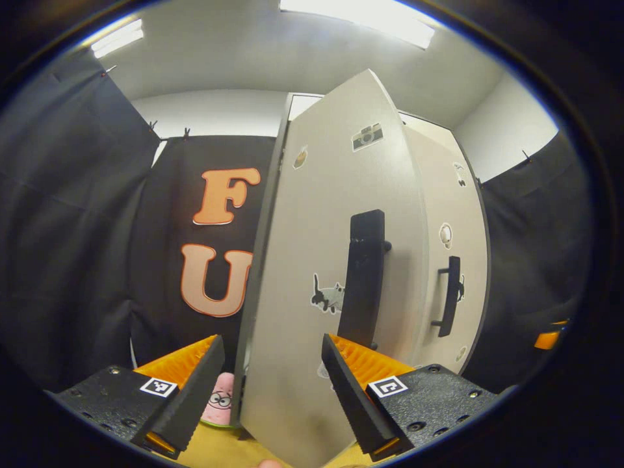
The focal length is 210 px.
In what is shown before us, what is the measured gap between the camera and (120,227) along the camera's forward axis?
1.836 feet

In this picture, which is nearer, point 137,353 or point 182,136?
point 137,353

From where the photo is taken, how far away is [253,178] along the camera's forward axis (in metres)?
0.88

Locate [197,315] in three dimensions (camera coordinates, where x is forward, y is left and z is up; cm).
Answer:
(69.3, 45.1, -38.3)

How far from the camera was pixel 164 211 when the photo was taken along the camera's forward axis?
73.9 centimetres

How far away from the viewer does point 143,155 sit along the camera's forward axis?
689mm

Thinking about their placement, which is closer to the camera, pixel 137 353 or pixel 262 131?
pixel 137 353

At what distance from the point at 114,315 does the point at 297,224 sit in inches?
32.78

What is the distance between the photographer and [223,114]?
1.08m

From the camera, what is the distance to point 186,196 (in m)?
0.79

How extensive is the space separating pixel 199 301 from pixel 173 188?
1.953ft

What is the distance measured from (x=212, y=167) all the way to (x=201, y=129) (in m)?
0.41

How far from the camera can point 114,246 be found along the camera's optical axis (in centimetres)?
51.8

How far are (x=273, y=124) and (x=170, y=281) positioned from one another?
117.1 centimetres

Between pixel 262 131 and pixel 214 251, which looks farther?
pixel 262 131

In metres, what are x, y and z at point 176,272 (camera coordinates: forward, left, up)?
(0.700, 0.543, -0.181)

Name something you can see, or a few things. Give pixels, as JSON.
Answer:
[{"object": "wooden table", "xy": [212, 451]}, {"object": "dark upright handle", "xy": [363, 276]}, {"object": "pink starfish toy", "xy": [217, 402]}]

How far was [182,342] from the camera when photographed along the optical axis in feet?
2.17
